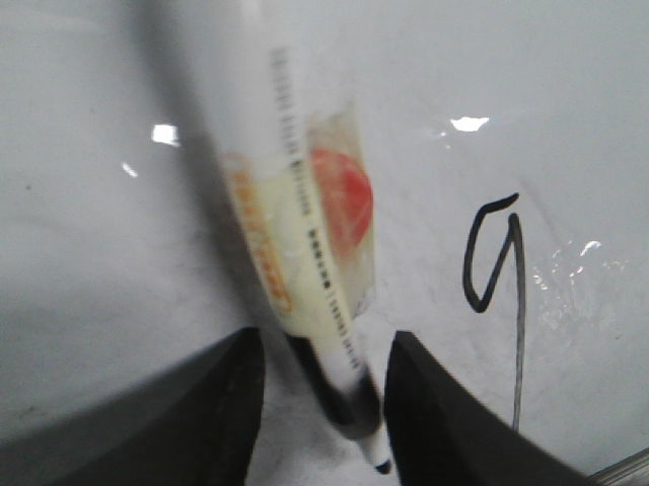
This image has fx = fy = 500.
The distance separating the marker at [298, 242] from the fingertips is 1 inch.
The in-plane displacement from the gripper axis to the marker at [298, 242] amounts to 0.5 cm to the left and 2.8 cm up.
